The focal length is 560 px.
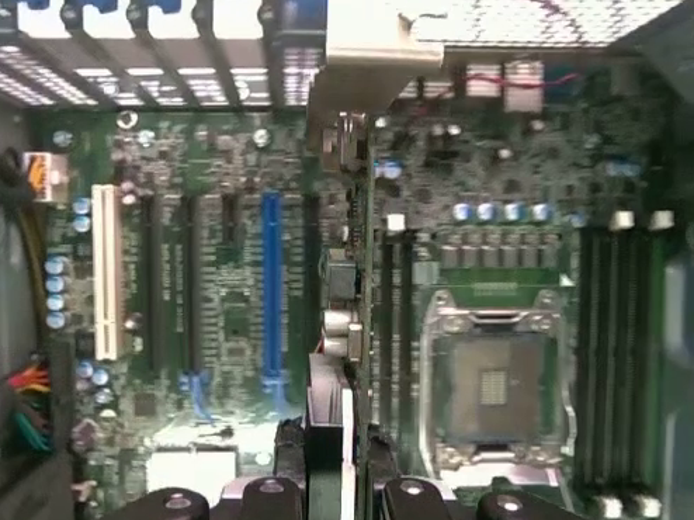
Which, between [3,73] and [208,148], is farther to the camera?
[208,148]

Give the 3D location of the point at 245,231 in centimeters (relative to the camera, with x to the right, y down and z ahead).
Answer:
(-5.2, -1.5, 28.0)

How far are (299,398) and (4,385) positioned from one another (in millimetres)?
137

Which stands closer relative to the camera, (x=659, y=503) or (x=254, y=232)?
(x=254, y=232)

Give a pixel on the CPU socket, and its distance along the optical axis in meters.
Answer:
[498,380], 0.295 meters

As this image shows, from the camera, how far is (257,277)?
0.282m

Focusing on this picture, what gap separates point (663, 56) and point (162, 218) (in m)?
0.237

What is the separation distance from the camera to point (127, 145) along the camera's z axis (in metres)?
0.273

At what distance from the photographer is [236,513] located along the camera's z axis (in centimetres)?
10.2

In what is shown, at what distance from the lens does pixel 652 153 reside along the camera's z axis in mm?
301

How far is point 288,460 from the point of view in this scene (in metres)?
0.126

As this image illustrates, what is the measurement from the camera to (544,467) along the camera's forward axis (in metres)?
0.295

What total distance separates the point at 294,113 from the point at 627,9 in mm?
148

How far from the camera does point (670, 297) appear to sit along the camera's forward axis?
301 mm

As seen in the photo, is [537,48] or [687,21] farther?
[537,48]

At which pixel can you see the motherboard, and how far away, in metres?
(222, 311), 0.280 metres

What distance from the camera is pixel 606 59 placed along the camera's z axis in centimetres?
26.8

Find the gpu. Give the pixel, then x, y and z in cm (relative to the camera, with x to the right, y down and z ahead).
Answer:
[329, 423], at (-0.4, 3.9, 13.0)

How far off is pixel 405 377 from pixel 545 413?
3.05 inches

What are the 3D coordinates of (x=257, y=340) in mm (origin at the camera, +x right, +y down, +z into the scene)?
(-46, 42, 282)
